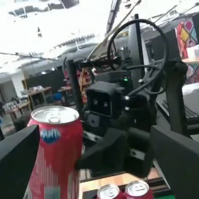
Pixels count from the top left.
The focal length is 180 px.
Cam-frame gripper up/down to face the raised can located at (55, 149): down
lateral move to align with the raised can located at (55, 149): 3.3 cm to the left
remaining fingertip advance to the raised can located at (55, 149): 5.7 cm
